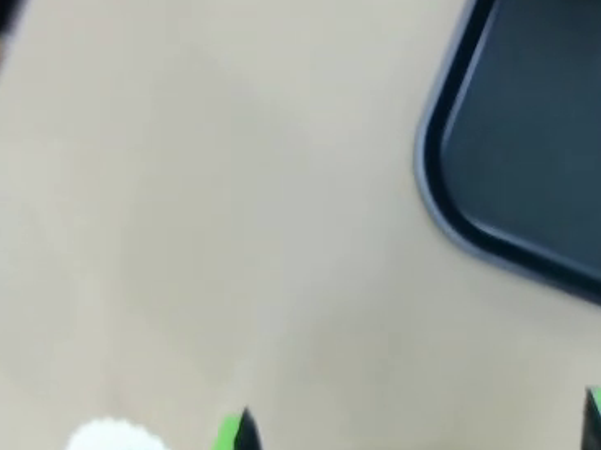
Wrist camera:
i need the depth for the spot at pixel <43, 264>
Answer in centimeters. Leave out the unit. 37.6
Say how far the spot at pixel <43, 264> is from the spot at pixel <99, 226>. Answer in centimeters. Leave out the unit. 5.3
Range to the spot at pixel <30, 293>, in centimeters? Leave out the unit. 38.0
How much distance separates the camera from the spot at pixel <595, 364>, in centimeters? Leave out the unit. 30.2
Depth to the spot at pixel <13, 35>, please. Answer in centimeters. Leave out the unit. 37.6
The spot at pixel <595, 364> to the spot at pixel <72, 247>, how far, in centimeters? Leave out the unit. 32.5
